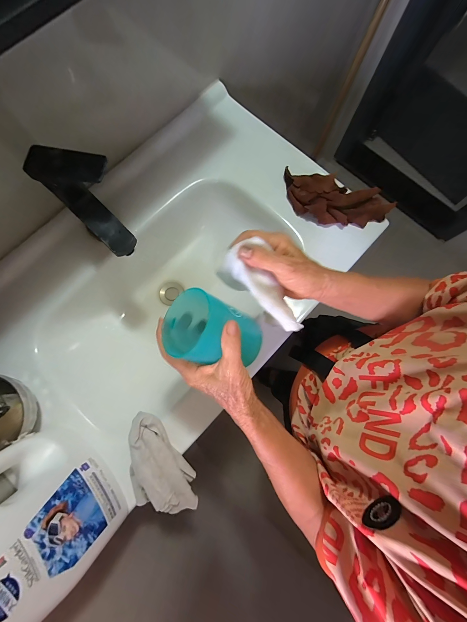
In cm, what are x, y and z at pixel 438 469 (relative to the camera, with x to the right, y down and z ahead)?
(15.9, 12.3, 19.1)

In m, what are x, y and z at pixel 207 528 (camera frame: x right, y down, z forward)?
(-0.071, 0.588, 0.669)

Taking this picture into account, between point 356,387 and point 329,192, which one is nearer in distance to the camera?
point 356,387

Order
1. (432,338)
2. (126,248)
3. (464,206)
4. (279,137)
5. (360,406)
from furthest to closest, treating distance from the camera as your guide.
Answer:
(464,206) > (279,137) > (126,248) > (360,406) > (432,338)

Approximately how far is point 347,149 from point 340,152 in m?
0.031

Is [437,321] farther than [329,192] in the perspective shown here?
No

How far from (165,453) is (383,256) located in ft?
5.298

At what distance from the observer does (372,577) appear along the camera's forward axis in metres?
0.201

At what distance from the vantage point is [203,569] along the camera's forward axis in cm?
58.8

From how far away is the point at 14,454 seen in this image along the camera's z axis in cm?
32.5

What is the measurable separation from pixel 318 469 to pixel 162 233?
19.38 inches

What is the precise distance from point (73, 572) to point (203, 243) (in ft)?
1.727

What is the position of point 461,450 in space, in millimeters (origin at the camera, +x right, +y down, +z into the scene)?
(164, 101, 178)

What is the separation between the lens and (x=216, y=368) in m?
0.276

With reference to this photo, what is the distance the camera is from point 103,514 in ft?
1.101

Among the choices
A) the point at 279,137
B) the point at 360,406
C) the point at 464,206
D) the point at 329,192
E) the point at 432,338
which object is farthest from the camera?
the point at 464,206

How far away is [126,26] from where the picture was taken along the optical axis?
526mm

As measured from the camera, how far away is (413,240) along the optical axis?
54.91 inches

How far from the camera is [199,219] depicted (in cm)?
51.6

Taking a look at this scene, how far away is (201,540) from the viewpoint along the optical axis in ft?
2.078

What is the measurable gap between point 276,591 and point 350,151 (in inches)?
67.81

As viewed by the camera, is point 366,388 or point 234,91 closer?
point 366,388

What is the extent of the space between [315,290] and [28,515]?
401 millimetres
